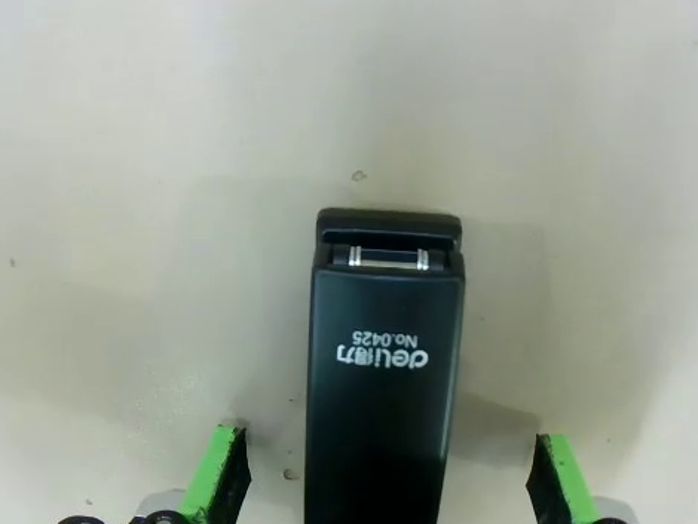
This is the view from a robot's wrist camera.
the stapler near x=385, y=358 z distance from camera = 11.0 cm
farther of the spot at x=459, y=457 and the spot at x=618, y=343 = the spot at x=459, y=457
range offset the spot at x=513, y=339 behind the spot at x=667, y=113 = 2.9 cm
